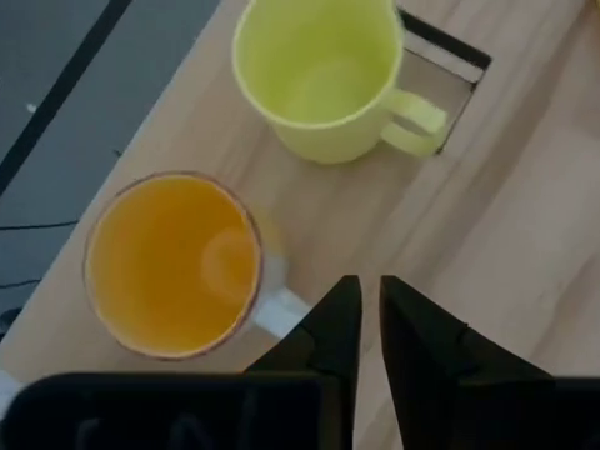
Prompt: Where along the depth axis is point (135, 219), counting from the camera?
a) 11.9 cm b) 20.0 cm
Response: b) 20.0 cm

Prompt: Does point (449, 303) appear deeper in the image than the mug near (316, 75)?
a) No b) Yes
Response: b) Yes

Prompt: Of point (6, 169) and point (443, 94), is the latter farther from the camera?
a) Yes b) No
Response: b) No

